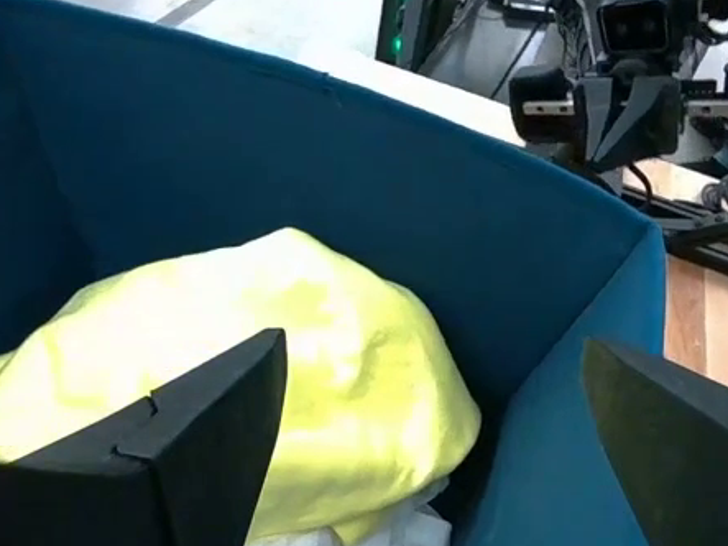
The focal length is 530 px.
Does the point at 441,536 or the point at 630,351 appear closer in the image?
the point at 630,351

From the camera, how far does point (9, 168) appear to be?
34.9 cm

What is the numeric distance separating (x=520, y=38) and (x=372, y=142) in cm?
236.2

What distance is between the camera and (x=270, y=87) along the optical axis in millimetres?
294

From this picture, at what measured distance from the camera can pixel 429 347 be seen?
33.0 cm

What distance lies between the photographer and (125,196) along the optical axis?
14.81 inches

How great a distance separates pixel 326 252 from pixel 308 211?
2.8cm

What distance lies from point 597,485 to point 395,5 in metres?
2.062

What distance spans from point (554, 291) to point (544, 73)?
0.688 feet

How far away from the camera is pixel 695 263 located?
59.5cm

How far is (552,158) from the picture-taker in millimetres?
435

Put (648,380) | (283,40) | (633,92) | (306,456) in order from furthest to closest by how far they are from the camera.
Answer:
(283,40) > (633,92) > (306,456) > (648,380)

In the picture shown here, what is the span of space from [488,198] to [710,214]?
1.438 feet

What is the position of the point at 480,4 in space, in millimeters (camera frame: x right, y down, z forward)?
(548, -1256, 2450)

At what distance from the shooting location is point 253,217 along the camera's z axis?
353 millimetres

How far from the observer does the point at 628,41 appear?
37.0cm

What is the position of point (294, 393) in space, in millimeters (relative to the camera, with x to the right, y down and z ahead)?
(-38, 66, 295)

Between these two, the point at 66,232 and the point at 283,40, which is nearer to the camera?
the point at 66,232

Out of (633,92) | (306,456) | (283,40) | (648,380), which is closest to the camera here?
(648,380)

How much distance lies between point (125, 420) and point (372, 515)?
28.6cm

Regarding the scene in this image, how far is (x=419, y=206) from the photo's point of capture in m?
0.301

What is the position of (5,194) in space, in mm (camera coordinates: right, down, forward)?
(-231, -50, 352)

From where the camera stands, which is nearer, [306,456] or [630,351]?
[630,351]
